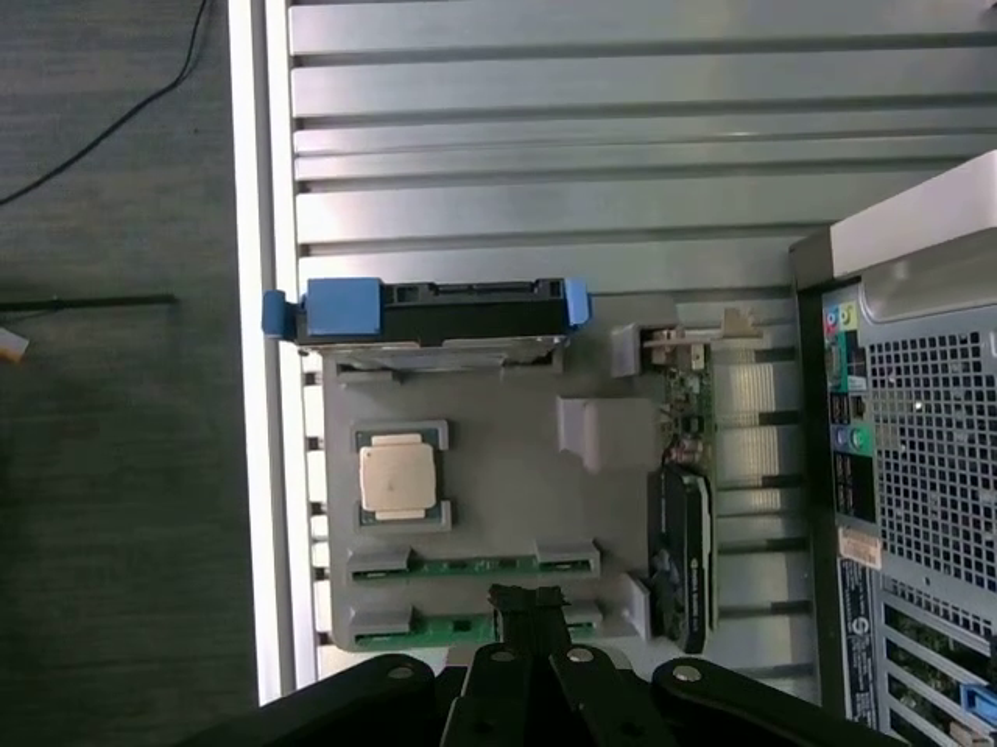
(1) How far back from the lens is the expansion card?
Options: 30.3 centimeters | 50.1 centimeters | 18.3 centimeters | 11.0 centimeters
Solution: 30.3 centimeters
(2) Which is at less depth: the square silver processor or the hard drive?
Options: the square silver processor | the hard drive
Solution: the hard drive
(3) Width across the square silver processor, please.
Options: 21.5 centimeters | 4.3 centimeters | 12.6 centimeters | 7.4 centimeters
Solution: 4.3 centimeters
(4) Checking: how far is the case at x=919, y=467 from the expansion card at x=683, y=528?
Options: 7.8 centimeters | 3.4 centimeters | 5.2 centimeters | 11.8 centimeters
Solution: 11.8 centimeters
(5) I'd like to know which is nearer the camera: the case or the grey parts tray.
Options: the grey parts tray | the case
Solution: the case
